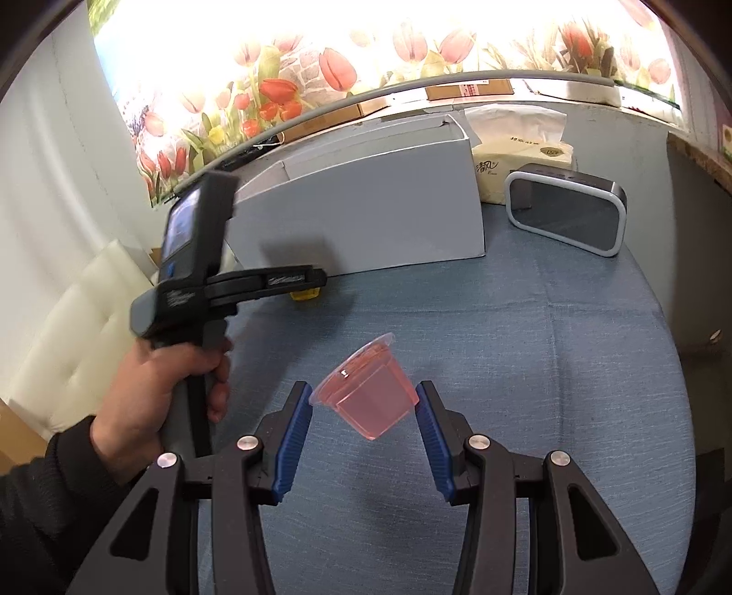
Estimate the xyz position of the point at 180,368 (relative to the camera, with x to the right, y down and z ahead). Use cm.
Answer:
(-11.0, 3.2, 14.4)

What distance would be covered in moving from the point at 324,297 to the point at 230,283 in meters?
0.141

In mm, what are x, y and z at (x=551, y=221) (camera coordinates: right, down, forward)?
(196, -97, 229)

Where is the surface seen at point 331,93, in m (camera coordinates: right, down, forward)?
(-0.057, -0.422, 0.409)

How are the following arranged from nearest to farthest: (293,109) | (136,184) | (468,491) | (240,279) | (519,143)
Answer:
(468,491) < (240,279) < (519,143) < (293,109) < (136,184)

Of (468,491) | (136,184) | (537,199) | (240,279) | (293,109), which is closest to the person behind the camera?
(468,491)

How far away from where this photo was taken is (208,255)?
0.155 meters

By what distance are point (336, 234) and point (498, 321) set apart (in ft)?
0.560

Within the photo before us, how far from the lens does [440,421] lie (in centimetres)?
8.5

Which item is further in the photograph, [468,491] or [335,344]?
[335,344]

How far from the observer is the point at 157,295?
12.3cm

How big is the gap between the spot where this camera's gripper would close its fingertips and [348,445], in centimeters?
6.3

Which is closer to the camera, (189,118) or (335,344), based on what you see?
(335,344)

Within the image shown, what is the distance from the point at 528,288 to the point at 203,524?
1.072 feet

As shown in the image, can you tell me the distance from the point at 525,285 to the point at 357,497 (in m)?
0.209

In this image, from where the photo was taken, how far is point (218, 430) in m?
0.208

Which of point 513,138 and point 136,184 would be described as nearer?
point 513,138

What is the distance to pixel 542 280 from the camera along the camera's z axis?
8.26 inches

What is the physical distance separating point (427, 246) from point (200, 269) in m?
0.202

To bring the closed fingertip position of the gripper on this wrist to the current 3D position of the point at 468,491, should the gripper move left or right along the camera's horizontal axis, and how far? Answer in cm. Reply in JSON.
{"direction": "right", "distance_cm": 2.8}

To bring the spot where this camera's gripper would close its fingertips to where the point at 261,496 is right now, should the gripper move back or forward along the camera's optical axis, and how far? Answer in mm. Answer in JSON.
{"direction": "back", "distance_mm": 68}

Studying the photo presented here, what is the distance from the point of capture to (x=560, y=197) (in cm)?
20.4

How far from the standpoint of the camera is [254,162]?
593 mm

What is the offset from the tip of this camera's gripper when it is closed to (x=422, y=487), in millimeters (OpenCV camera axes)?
(34, 61, 7)

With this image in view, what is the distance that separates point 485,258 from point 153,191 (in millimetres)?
952

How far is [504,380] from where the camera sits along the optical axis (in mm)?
165

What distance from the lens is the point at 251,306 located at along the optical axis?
1.082 feet
